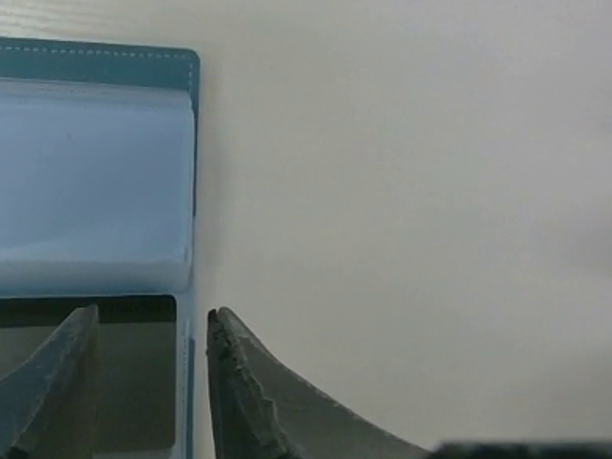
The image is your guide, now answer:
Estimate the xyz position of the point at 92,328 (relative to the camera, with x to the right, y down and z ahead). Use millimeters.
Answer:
(-40, 19, 123)

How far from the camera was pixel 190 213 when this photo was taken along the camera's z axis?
230mm

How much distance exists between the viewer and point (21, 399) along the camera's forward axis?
0.09m

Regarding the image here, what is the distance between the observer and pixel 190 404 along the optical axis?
0.23 metres

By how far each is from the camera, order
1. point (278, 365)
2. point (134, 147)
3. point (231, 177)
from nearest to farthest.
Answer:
point (278, 365) → point (134, 147) → point (231, 177)

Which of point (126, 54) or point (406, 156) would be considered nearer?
point (126, 54)

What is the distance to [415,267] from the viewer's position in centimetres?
27.7

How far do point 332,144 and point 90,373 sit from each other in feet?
0.54

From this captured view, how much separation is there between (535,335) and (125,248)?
0.17m

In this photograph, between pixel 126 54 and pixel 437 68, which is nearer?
pixel 126 54

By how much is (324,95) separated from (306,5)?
0.03m

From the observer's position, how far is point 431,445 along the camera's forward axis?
281 mm

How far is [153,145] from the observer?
223 millimetres

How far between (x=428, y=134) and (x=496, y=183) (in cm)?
3.5

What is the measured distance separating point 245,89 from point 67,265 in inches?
3.55

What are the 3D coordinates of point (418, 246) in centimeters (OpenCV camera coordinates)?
(4.2, 0.7, 27.7)

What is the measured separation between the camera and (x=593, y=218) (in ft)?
1.02

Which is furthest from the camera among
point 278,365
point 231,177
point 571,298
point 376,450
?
point 571,298

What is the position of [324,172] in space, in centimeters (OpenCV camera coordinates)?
(0.6, -2.1, 26.0)

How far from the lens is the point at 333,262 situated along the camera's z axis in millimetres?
263

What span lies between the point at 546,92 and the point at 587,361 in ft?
0.37

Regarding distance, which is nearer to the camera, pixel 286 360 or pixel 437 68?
pixel 286 360

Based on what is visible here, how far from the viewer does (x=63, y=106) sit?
0.692ft
